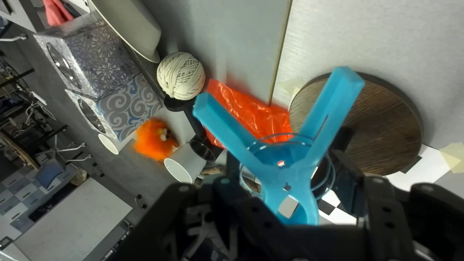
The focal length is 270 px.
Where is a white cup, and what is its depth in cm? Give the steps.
Location: (184, 163)
Edges: (173, 152), (197, 176)
Size in pixels = √((197 - 173)² + (176 - 152)²) = 34 px
True size ≈ 8.2 cm
Depth = focal length · true size / size in pixels = 270 · 8.2 / 34 = 65.1 cm
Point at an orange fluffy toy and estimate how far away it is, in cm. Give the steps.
Location: (157, 144)
Edges: (141, 153), (167, 128)
Size in pixels = √((167 - 141)² + (153 - 128)²) = 36 px
True size ≈ 9.5 cm
Depth = focal length · true size / size in pixels = 270 · 9.5 / 36 = 71.2 cm
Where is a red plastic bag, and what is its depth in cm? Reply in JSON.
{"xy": [263, 119], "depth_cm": 43.2}
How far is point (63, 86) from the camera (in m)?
3.673
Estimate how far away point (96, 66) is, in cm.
45.7
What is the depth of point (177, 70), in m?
0.409
